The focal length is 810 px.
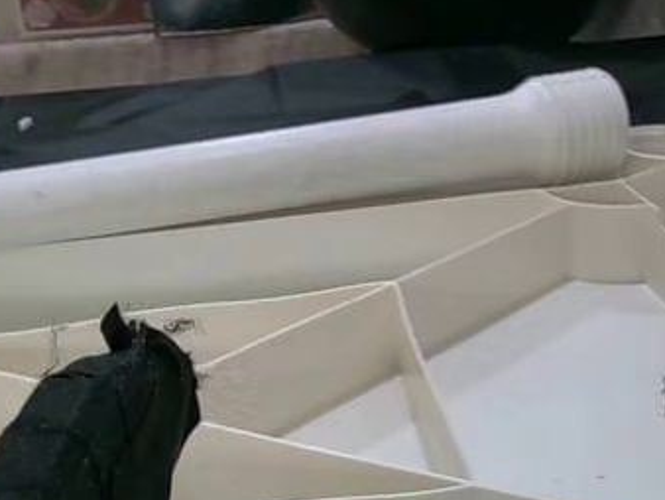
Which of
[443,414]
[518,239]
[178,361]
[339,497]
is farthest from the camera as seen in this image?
[518,239]

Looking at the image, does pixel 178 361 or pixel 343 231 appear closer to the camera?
pixel 178 361

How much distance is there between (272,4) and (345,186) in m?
0.816

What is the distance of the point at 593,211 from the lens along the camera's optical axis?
332mm

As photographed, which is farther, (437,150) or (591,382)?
(437,150)

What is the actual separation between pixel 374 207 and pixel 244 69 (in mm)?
793

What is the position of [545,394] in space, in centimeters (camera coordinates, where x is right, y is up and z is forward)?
(7.0, -4.7, 25.7)

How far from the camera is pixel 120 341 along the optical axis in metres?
0.101

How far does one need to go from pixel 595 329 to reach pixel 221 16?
2.910 feet

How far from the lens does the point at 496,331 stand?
0.294 meters

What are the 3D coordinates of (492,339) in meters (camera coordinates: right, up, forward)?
(0.059, -0.033, 0.290)

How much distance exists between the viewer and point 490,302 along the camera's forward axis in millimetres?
305

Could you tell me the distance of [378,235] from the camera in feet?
1.146

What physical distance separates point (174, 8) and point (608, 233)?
0.856 m

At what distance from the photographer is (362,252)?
0.347m

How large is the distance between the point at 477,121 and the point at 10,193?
20.2 cm

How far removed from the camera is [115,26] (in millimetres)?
1094

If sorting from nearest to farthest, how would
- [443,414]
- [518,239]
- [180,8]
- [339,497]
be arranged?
[339,497]
[443,414]
[518,239]
[180,8]

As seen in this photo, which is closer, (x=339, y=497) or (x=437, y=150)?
(x=339, y=497)

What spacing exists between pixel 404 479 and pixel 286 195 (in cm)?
18.5

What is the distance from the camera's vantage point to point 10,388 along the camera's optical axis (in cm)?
24.6

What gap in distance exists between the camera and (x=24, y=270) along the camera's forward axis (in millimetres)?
338

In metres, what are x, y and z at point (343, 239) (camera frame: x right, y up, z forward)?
(0.005, 0.004, 0.348)
